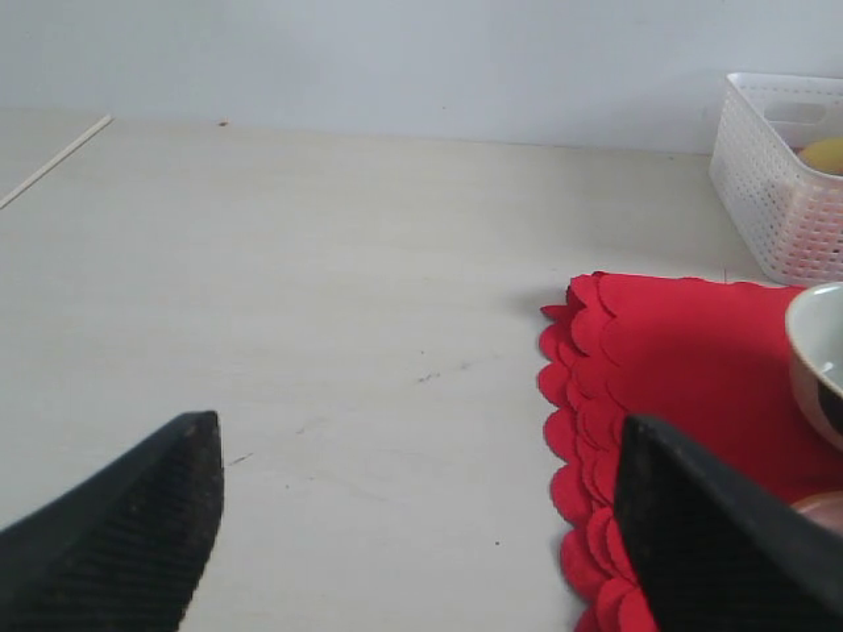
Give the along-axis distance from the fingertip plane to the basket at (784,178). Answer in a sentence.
The along-axis distance from the fingertips to the basket at (784,178) works out to 31.4 cm.
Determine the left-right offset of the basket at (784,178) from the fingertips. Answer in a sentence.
The side-to-side move that centers the gripper on the basket at (784,178) is 23.1 cm to the right.
